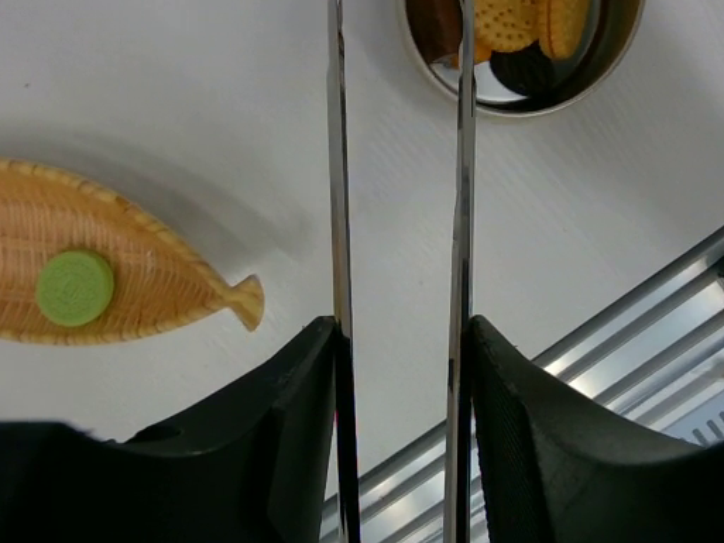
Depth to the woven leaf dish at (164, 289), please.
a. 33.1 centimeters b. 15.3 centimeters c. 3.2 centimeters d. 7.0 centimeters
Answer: a.
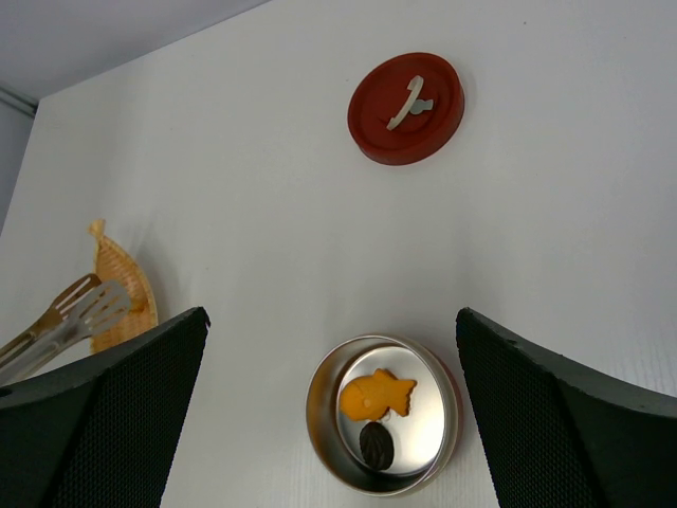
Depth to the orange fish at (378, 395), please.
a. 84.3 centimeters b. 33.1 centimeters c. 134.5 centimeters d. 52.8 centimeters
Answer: b.
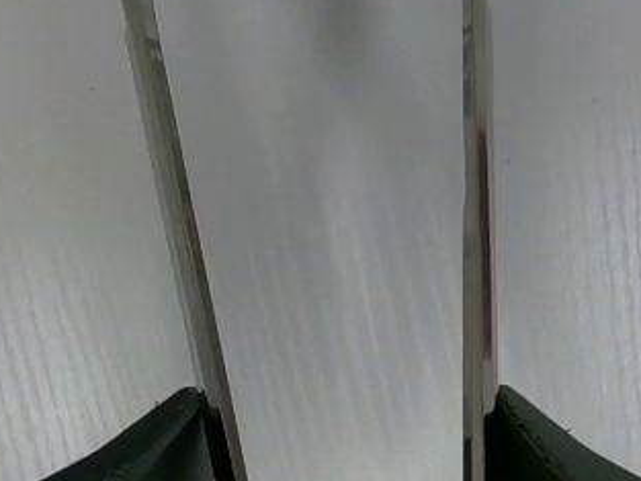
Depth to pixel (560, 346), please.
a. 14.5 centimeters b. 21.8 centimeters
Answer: b.
